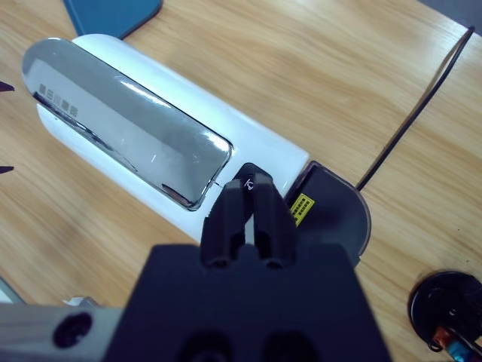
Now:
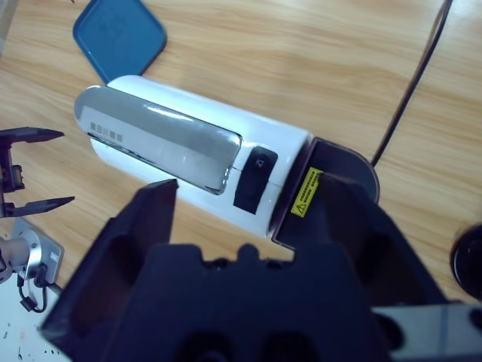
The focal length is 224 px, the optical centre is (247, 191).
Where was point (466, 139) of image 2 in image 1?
[447, 186]
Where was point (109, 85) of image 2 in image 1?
[74, 41]
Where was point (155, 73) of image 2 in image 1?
[141, 40]
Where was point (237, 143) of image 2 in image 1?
[226, 153]
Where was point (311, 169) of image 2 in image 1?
[301, 195]
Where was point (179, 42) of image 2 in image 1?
[176, 12]
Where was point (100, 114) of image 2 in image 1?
[54, 75]
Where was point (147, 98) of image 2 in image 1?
[120, 69]
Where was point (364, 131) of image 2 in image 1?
[352, 157]
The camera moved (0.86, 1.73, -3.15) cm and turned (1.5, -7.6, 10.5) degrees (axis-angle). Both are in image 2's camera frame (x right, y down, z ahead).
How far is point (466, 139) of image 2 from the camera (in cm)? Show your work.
In image 1: (447, 186)
Lens distortion: too large to triangulate
Depth by eye ≈ 30.2 cm
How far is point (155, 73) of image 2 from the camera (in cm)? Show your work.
In image 1: (141, 40)
Lens distortion: small
Corrected for the turn = (141, 40) rotated by (-1.5, 7.6, -10.5) degrees = (154, 74)
Shift in x = 154 - 155 = -1 px, too small to triangulate
Depth by eye ≈ 44.8 cm
